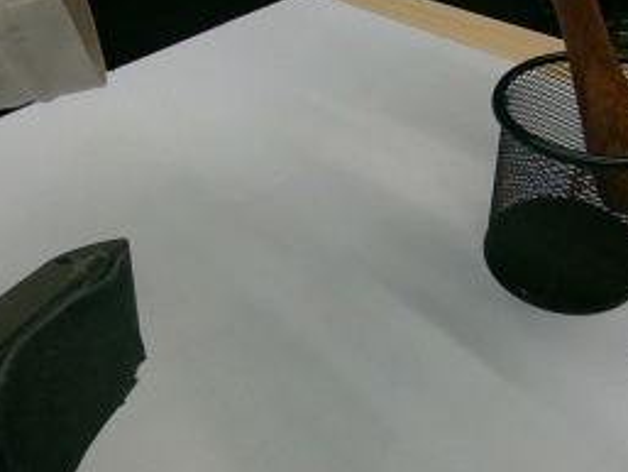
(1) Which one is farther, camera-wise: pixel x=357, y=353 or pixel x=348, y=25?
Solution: pixel x=348, y=25
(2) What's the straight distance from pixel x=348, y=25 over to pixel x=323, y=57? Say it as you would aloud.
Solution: three inches
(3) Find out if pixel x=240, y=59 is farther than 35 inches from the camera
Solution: no
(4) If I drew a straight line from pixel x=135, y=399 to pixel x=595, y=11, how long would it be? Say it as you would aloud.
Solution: eleven inches
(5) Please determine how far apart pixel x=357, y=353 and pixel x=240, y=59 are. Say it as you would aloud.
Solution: thirteen inches
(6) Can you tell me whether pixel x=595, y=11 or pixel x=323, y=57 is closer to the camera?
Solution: pixel x=595, y=11
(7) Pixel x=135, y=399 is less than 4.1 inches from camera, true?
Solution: no
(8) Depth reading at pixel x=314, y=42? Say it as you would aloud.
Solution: twenty inches
